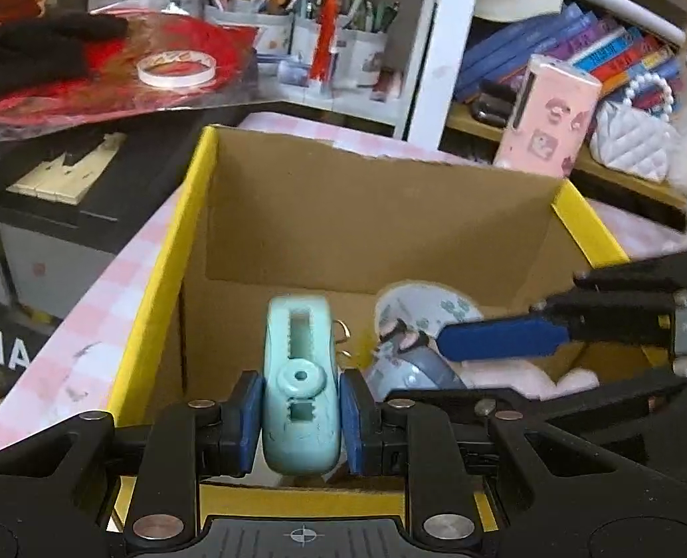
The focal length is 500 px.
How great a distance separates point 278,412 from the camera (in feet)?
0.430

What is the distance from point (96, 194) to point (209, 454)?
348 millimetres

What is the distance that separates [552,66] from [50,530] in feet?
1.629

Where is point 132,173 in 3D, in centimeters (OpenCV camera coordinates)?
(-18.3, -9.2, 39.7)

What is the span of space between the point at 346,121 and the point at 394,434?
607 millimetres

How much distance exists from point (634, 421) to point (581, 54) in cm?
61.1

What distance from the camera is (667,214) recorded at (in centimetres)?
60.0

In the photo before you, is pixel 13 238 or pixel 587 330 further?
pixel 13 238

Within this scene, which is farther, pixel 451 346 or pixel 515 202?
pixel 515 202

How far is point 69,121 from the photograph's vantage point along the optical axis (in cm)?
37.9

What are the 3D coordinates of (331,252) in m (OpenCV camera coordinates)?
(-0.007, -0.017, 0.320)

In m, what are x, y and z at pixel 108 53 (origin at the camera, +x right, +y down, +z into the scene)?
(-0.275, -0.267, 0.496)

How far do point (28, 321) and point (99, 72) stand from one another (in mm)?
853

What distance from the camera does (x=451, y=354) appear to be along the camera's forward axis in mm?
202

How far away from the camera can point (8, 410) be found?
223 mm

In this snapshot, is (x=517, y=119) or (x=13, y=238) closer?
(x=517, y=119)

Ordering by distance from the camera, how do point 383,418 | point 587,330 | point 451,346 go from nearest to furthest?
point 383,418 → point 587,330 → point 451,346

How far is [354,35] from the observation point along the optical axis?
2.182ft

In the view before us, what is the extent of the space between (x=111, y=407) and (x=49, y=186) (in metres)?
0.326

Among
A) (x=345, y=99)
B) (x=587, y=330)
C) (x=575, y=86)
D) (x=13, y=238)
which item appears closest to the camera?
(x=587, y=330)

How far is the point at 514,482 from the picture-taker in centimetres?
7.7

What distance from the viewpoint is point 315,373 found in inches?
5.50

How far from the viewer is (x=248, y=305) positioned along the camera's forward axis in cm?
32.3
